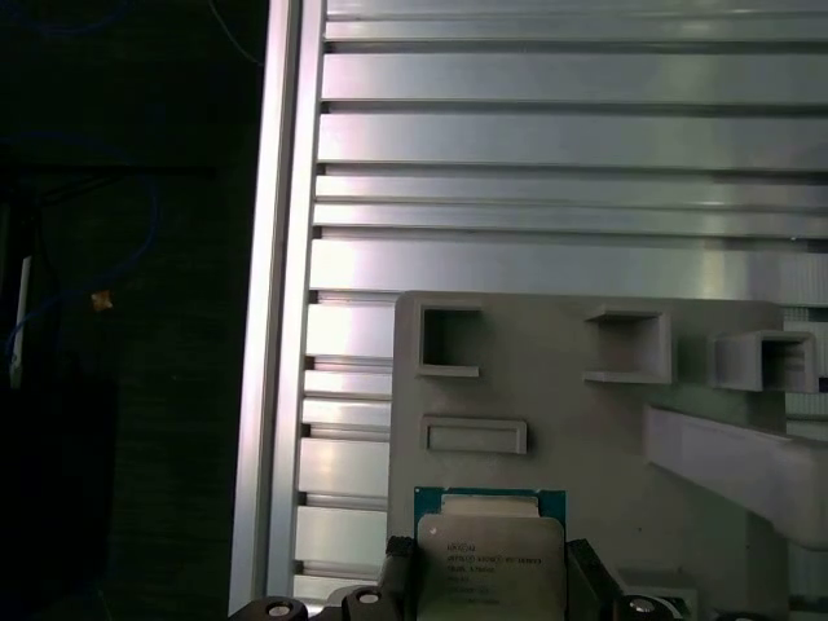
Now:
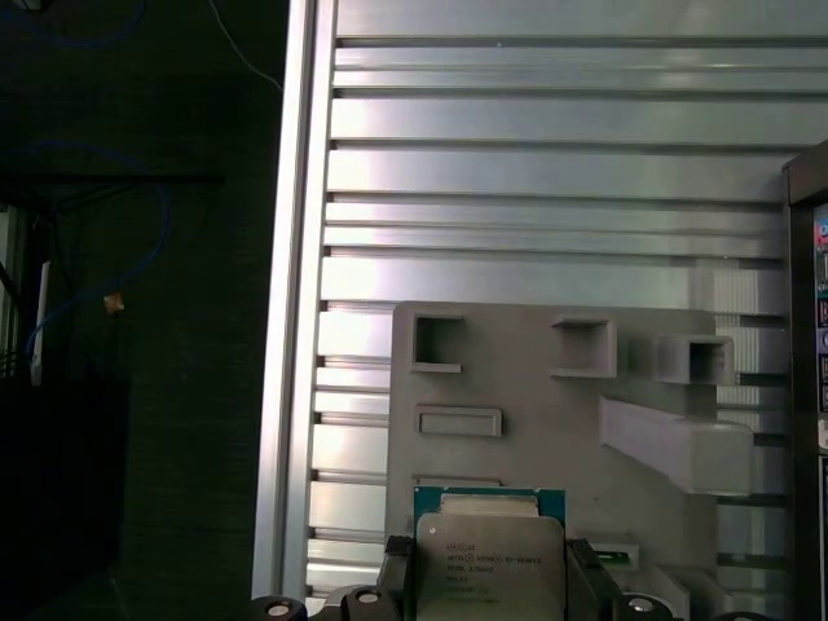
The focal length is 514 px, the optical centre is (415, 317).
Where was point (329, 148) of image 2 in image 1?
[320, 111]
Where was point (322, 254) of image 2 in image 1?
[312, 236]
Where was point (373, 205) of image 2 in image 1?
[371, 178]
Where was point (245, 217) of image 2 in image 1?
[238, 211]
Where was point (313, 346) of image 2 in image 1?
[301, 344]
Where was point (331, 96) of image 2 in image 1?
[323, 51]
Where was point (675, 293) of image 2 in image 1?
[732, 281]
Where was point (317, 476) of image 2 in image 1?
[305, 500]
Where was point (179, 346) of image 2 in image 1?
[169, 346]
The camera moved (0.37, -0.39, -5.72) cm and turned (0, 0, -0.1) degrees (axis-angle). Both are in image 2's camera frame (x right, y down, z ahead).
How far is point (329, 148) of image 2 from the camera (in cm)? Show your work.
Same point in image 1: (320, 111)
Lens distortion: small
With the camera's turn undone = (320, 111) rotated by (0, 0, 0.1) degrees = (320, 111)
Disparity in y = 111 − 148 = -37 px
Pixels from centre = 111 − 317 = -206 px
Depth = (focal length × move down − pixels from centre × move ahead) ÷ disparity = (514 × (-0.39) − (-206) × (-5.72)) ÷ (-37) = (-200.46 − 1178.32) ÷ (-37) = -1378.78 ÷ (-37) = 37.3 cm
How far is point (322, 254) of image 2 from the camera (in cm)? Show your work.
Same point in image 1: (312, 236)
Lens distortion: small
With the camera's turn undone = (312, 236) rotated by (0, 0, 0.1) degrees = (312, 236)
Disparity in y = 236 − 254 = -18 px
Pixels from centre = 236 − 317 = -81 px
Depth = (focal length × move down − pixels from centre × move ahead) ÷ disparity = (514 × (-0.39) − (-81) × (-5.72)) ÷ (-18) = (-200.46 − 463.32) ÷ (-18) = -663.78 ÷ (-18) = 36.9 cm
